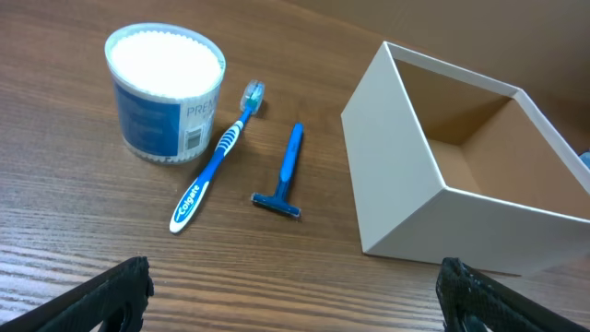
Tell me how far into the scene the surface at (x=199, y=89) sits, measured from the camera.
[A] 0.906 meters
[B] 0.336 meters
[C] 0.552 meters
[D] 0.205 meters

D

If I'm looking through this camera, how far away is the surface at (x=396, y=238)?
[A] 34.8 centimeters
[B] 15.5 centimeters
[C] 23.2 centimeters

C

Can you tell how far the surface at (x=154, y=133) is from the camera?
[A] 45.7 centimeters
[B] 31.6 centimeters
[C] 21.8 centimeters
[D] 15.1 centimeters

C

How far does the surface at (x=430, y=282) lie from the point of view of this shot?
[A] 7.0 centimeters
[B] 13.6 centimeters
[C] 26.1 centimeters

C

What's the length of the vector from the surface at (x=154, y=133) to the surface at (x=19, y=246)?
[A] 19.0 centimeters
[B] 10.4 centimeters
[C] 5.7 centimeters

B

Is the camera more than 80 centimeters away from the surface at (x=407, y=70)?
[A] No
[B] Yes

A

